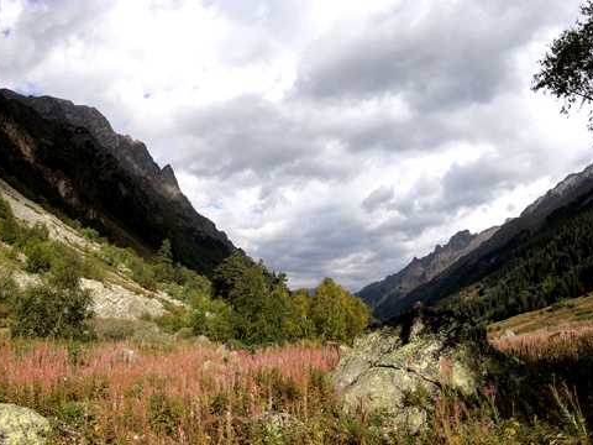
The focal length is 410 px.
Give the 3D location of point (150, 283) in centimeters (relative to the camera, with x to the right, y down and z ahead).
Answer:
(-1998, 842, 5753)

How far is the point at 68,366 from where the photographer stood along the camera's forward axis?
26.3 ft

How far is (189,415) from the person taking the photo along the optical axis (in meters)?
5.86

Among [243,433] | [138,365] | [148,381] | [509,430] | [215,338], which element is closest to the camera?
[509,430]

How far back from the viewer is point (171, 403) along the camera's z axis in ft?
20.2

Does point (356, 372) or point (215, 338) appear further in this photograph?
point (215, 338)

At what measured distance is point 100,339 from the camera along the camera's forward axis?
64.5 ft

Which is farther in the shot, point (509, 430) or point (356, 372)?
point (356, 372)

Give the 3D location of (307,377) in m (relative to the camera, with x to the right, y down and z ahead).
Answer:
(0.20, 2.78, 7.32)

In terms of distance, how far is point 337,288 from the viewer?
39789 millimetres

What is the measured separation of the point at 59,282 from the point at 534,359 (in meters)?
21.3

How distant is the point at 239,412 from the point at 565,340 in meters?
8.83

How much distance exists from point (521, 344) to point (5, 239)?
154 feet

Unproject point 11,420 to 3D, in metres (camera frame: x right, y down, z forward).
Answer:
(-3.91, 2.73, 5.89)

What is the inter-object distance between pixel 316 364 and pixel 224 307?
58.5 feet

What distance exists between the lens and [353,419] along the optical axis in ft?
17.5

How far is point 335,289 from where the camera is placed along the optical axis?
128 feet

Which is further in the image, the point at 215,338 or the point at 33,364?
the point at 215,338

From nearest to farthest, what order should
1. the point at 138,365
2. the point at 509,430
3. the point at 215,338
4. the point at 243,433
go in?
the point at 509,430
the point at 243,433
the point at 138,365
the point at 215,338

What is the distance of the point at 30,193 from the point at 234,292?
253 ft

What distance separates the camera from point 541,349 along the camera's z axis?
959cm

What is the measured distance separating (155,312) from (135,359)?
32.0 metres

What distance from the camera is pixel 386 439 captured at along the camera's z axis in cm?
504
